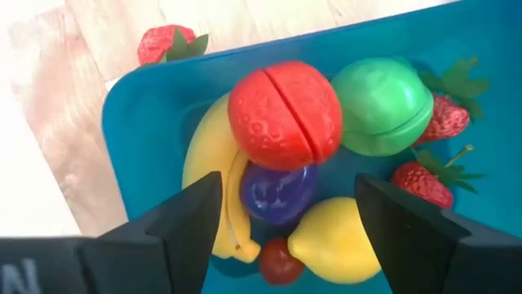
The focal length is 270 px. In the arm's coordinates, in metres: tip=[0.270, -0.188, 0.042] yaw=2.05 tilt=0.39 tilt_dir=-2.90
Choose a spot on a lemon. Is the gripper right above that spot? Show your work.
Lemon: at (334, 237)
Going straight down, the gripper lands at: (278, 184)
Error right in the image ~ 0.026 m
Error up in the image ~ -0.025 m
Image right, in the arm's axes = (cos(yaw), sin(yaw)) = (cos(2.05), sin(2.05)) = (-0.461, 0.887)
Image up, in the arm's axes = (-sin(yaw), cos(yaw)) = (-0.887, -0.461)
Move = error right * image right + error up * image up = 0.026 * (-0.461, 0.887) + (-0.025) * (-0.887, -0.461) = (0.010, 0.035) m
Goal = tip + move = (0.270, -0.188) + (0.010, 0.035) = (0.280, -0.153) m
Distance to move = sqrt(0.010**2 + 0.035**2) = 0.036 m
Lined up (within 0.02 m)? 0.036 >= 0.02, so no
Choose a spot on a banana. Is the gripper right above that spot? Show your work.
Banana: at (210, 159)
Going straight down, the gripper lands at: (278, 184)
Error right in the image ~ -0.032 m
Error up in the image ~ 0.012 m
Image right, in the arm's axes = (cos(yaw), sin(yaw)) = (cos(2.05), sin(2.05)) = (-0.461, 0.887)
Image up, in the arm's axes = (-sin(yaw), cos(yaw)) = (-0.887, -0.461)
Move = error right * image right + error up * image up = -0.032 * (-0.461, 0.887) + 0.012 * (-0.887, -0.461) = (0.004, -0.034) m
Goal = tip + move = (0.270, -0.188) + (0.004, -0.034) = (0.274, -0.222) m
Distance to move = sqrt(0.004**2 + (-0.034)**2) = 0.034 m
Lined up (within 0.02 m)? 0.034 >= 0.02, so no
